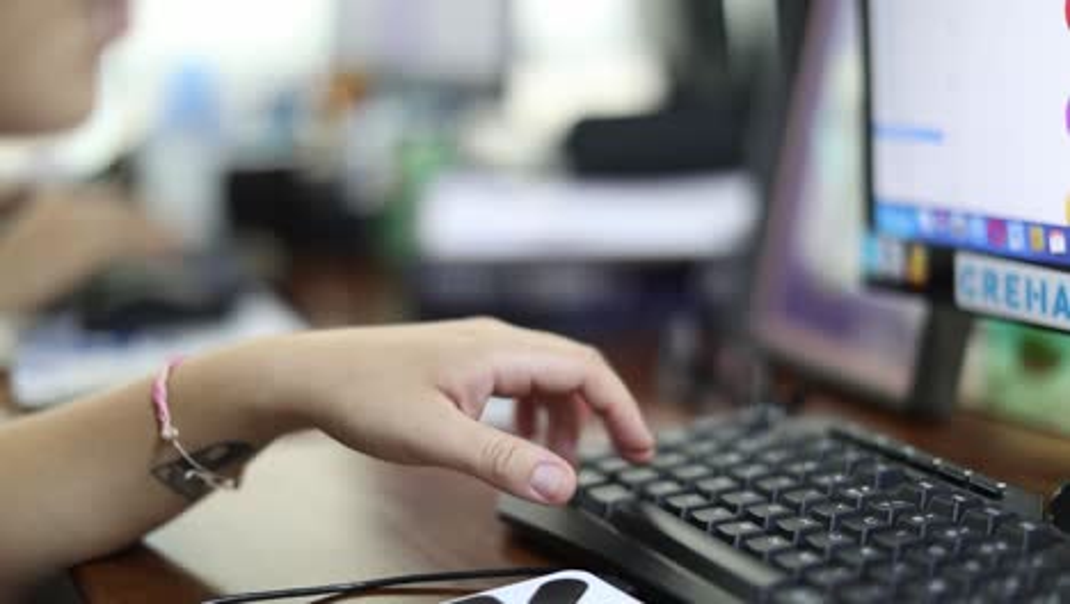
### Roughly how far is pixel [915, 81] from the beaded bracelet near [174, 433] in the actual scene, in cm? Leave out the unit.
37.5

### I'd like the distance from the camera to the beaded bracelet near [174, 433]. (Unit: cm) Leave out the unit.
89.6

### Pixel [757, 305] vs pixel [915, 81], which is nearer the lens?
pixel [915, 81]

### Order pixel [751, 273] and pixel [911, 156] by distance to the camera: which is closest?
pixel [911, 156]

